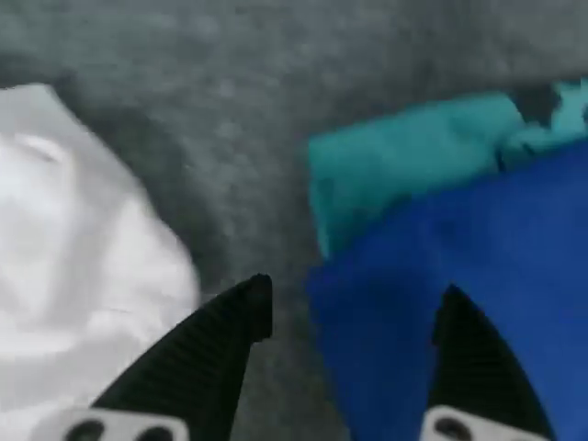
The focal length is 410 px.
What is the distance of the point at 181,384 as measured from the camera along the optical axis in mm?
86

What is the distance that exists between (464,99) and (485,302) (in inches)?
3.82

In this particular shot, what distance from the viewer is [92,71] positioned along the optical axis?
177 millimetres

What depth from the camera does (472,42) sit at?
0.192 meters

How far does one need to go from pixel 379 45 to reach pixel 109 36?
11.7 centimetres

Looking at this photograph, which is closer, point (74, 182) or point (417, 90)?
point (74, 182)

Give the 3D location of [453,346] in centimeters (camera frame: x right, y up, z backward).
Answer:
(3.5, -2.9, -9.7)

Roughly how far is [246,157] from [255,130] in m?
0.013

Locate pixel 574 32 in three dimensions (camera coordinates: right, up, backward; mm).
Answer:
(129, 90, -196)

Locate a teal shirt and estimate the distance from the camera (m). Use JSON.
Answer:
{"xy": [404, 156], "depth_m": 0.165}

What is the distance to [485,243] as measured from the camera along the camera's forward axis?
0.154 metres

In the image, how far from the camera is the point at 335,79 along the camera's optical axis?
188 millimetres

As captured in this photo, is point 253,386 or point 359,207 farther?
point 253,386

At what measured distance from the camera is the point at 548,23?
19.4cm

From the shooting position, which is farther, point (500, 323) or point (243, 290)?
point (500, 323)

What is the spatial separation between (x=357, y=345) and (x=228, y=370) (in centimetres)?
5.3

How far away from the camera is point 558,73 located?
198mm

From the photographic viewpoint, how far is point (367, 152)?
160mm
